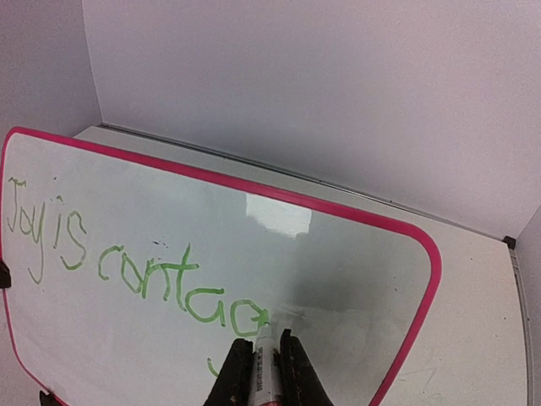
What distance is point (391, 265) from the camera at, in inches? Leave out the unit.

5.3

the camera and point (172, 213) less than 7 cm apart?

No

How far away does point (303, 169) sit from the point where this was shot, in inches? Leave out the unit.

24.1

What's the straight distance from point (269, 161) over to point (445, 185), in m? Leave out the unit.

0.374

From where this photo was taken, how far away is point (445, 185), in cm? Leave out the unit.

49.0

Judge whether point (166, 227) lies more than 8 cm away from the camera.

Yes

